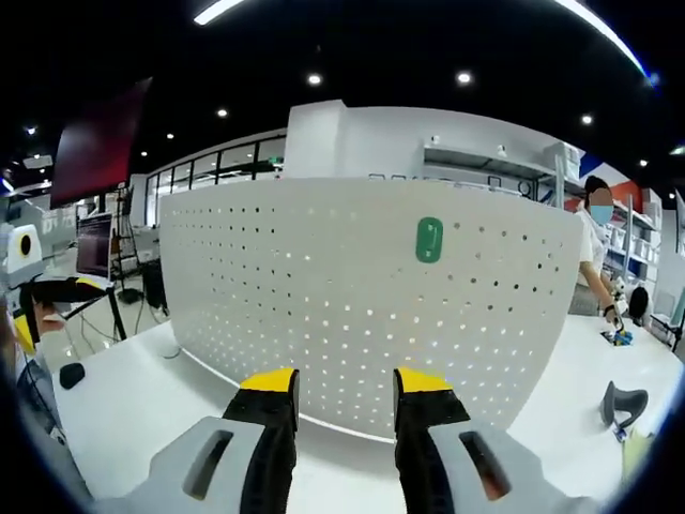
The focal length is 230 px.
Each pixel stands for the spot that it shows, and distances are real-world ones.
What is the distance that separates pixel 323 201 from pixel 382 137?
8.749ft

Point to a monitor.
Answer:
[94, 241]

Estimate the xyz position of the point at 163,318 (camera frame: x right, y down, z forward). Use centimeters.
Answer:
(-194.1, 56.9, 177.3)

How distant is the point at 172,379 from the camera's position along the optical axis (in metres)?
0.323

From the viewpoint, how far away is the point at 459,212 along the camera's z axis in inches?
7.61

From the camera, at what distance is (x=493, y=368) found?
20.6 centimetres

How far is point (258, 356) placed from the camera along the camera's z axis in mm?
319

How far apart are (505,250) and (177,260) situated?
20.51 inches

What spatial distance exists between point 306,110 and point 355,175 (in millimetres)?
1089

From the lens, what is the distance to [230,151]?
3.625 metres

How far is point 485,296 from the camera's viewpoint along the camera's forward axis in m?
0.199

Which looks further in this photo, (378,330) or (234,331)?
(234,331)

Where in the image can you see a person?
(599, 252)

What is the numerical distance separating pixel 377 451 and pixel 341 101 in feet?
10.053

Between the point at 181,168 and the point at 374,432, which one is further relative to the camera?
the point at 181,168

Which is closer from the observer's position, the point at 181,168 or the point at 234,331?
the point at 234,331

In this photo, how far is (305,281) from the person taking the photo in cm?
26.2

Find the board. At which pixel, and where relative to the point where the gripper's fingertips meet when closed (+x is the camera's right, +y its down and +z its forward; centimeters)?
(321, 300), offset (-4.0, -1.4, 13.2)

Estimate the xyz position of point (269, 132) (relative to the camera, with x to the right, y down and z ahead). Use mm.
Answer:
(-1342, -2321, 3301)

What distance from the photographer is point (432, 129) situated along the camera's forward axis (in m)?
2.204
